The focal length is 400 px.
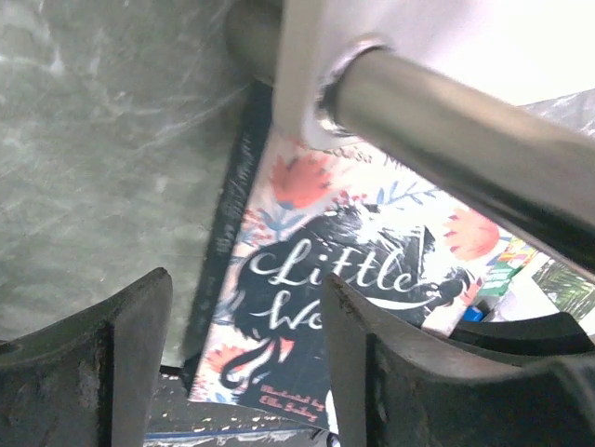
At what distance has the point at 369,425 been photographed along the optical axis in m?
0.082

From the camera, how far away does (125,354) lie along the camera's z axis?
0.307ft

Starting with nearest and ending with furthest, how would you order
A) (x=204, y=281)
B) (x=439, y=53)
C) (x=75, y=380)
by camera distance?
1. (x=75, y=380)
2. (x=439, y=53)
3. (x=204, y=281)

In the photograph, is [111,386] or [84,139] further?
[84,139]

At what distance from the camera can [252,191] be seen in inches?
7.08

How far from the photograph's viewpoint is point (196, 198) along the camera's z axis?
19.3cm

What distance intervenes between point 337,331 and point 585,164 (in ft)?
0.222

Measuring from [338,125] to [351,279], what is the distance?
0.355ft

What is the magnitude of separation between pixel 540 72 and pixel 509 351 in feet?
0.482

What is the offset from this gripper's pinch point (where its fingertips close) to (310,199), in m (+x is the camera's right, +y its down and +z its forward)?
(0.025, -0.029, 0.039)

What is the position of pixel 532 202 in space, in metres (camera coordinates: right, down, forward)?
(0.047, -0.004, 0.085)

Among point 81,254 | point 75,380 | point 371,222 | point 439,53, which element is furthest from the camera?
point 371,222

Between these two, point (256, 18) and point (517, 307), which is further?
point (517, 307)

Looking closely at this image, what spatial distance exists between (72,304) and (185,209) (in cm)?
7.1

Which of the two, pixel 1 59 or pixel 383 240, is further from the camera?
pixel 383 240

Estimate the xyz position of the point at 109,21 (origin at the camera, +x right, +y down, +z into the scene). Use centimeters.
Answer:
(-6.2, -6.6, 12.7)

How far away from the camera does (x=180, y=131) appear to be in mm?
167

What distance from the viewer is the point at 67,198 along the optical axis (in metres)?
0.153

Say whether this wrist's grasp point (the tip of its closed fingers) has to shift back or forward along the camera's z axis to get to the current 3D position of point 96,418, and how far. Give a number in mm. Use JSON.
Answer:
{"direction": "back", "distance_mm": 72}

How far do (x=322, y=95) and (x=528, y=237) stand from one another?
63 millimetres

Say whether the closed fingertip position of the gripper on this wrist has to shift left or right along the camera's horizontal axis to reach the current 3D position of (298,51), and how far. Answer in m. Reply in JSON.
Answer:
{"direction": "right", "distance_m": 0.020}

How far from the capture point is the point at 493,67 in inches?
6.38

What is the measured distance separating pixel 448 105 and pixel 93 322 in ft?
0.314

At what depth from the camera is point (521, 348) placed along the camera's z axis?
234 millimetres

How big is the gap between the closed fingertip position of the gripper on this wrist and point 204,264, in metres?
0.084

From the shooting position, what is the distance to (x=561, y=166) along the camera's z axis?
81 mm

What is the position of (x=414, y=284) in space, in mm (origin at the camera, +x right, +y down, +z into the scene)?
(62, 33, 221)
